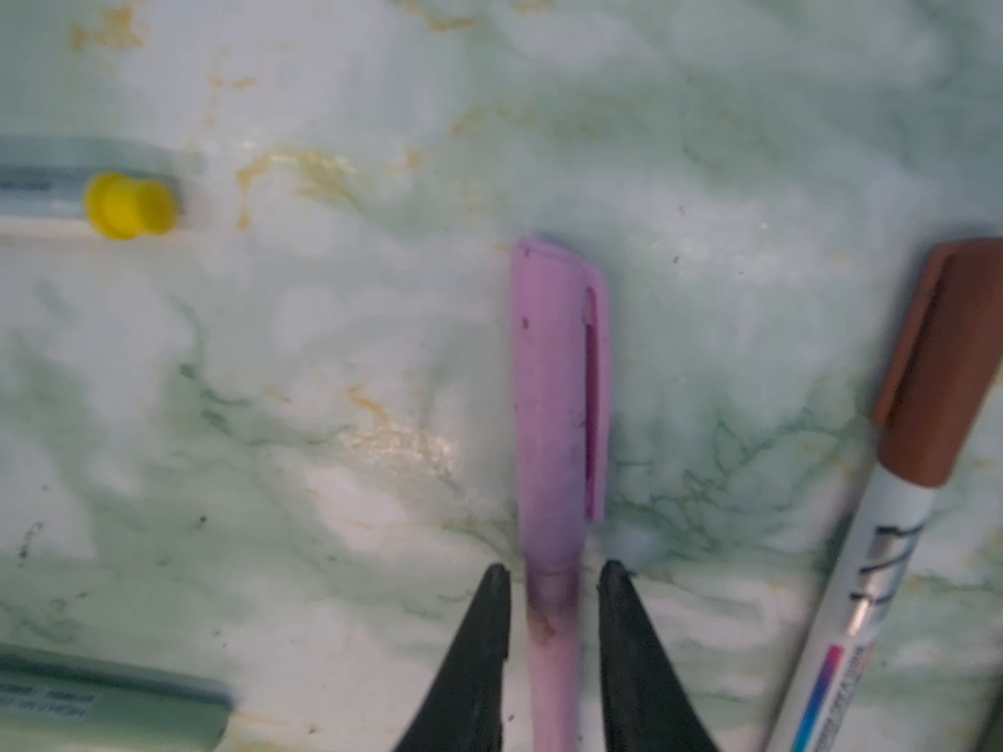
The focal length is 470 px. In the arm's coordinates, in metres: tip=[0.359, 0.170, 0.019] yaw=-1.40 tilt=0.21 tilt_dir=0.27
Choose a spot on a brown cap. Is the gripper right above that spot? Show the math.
Brown cap: pixel (955, 363)
Going straight down, the gripper lands at: (542, 590)
Error right in the image ~ 0.068 m
Error up in the image ~ 0.048 m
Image right, in the arm's axes = (cos(yaw), sin(yaw)) = (cos(-1.40), sin(-1.40)) = (0.170, -0.985)
Image up, in the arm's axes = (-sin(yaw), cos(yaw)) = (0.985, 0.170)
Move = error right * image right + error up * image up = 0.068 * (0.170, -0.985) + 0.048 * (0.985, 0.170) = (0.059, -0.059) m
Target = tip + move = (0.359, 0.170) + (0.059, -0.059) = (0.418, 0.111) m
Distance to move = sqrt(0.059**2 + (-0.059)**2) = 0.083 m
Lined up (within 0.02 m)? 0.083 >= 0.02, so no
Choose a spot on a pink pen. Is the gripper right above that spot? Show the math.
Pink pen: pixel (557, 386)
Going straight down, the gripper lands at: (542, 590)
Error right in the image ~ 0.002 m
Error up in the image ~ 0.043 m
Image right, in the arm's axes = (cos(yaw), sin(yaw)) = (cos(-1.40), sin(-1.40)) = (0.170, -0.985)
Image up, in the arm's axes = (-sin(yaw), cos(yaw)) = (0.985, 0.170)
Move = error right * image right + error up * image up = 0.002 * (0.170, -0.985) + 0.043 * (0.985, 0.170) = (0.043, 0.005) m
Target = tip + move = (0.359, 0.170) + (0.043, 0.005) = (0.402, 0.175) m
Distance to move = sqrt(0.043**2 + 0.005**2) = 0.043 m
Lined up (within 0.02 m)? 0.043 >= 0.02, so no
